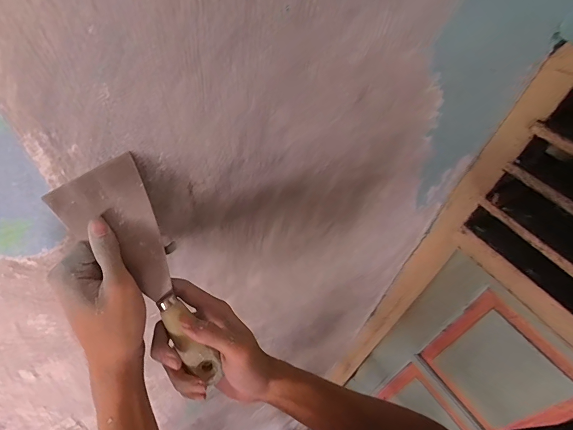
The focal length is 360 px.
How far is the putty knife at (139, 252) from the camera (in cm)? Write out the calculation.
Opposite edges: (97, 166), (206, 385)
True span across the line of sight ≈ 20.3 cm
Span in pixels = √((206 - 97)² + (385 - 166)²) = 245 px
Distance from the camera = focal length × true span / span in pixels = 360 × 20.3 / 245 = 29.8 cm
